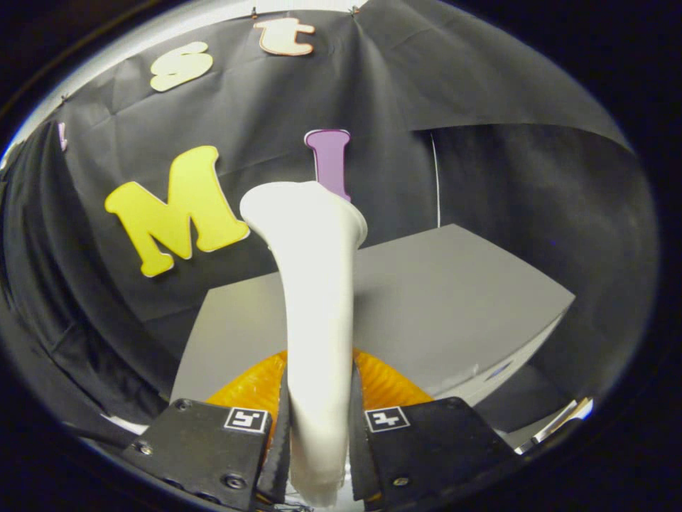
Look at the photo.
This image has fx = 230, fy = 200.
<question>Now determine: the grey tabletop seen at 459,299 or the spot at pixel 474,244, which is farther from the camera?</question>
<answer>The spot at pixel 474,244 is more distant.</answer>
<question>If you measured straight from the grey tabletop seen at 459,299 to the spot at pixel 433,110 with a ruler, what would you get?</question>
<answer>About 526 millimetres.</answer>
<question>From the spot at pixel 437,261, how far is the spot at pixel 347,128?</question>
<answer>Around 495 millimetres, point to point.</answer>
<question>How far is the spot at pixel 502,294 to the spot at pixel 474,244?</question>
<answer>Around 155 millimetres, point to point.</answer>
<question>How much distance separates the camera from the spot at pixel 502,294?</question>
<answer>Around 237 millimetres.</answer>
